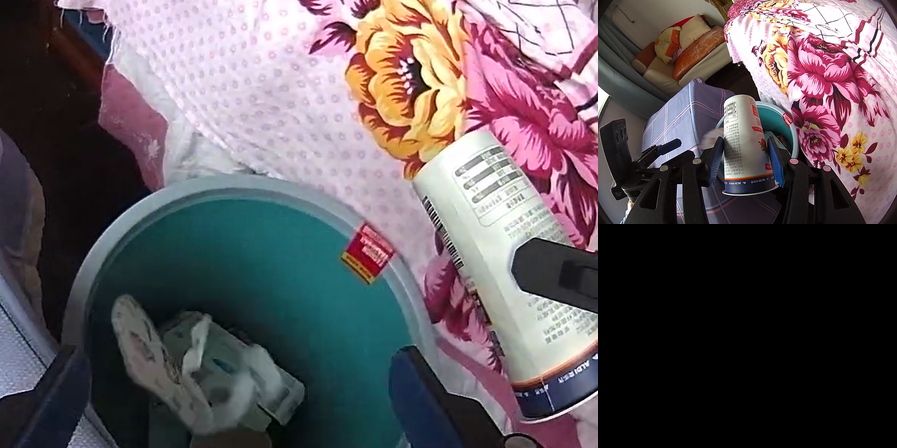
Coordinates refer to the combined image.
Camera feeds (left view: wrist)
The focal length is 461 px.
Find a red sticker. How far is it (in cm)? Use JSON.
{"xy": [369, 253], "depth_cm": 32.1}
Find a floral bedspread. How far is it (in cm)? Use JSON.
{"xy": [324, 11], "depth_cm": 27.3}
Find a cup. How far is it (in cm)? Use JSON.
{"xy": [492, 258], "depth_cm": 14.7}
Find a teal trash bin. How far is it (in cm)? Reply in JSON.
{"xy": [317, 265], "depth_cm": 35.8}
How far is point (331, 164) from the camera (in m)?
0.332
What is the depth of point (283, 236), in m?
0.349
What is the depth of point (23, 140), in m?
0.862
